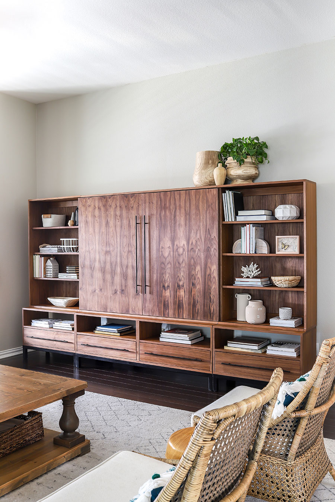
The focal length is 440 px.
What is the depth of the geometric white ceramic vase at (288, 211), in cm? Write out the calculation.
Edge pixels: (274, 212), (299, 211)
Actual size ≈ 21.8 cm
Size in the image = √((299 - 274)² + (212 - 211)²) = 25 px
Depth = focal length × actual size / size in the image = 440 × 21.8 / 25 = 383.7 cm
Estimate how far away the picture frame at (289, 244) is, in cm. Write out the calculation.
Edge pixels: (275, 244), (299, 244)
Actual size ≈ 21.0 cm
Size in the image = 299 - 275 = 24 px
Depth = focal length × actual size / size in the image = 440 × 21.0 / 24 = 385.0 cm
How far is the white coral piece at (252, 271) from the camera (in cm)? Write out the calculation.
Edge pixels: (242, 275), (259, 268)
Actual size ≈ 17.4 cm
Size in the image = √((259 - 242)² + (275 - 268)²) = 18 px
Depth = focal length × actual size / size in the image = 440 × 17.4 / 18 = 425.3 cm
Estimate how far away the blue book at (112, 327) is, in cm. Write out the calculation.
Edge pixels: (97, 326), (130, 329)
Actual size ≈ 35.4 cm
Size in the image = √((130 - 97)² + (329 - 326)²) = 33 px
Depth = focal length × actual size / size in the image = 440 × 35.4 / 33 = 472.0 cm
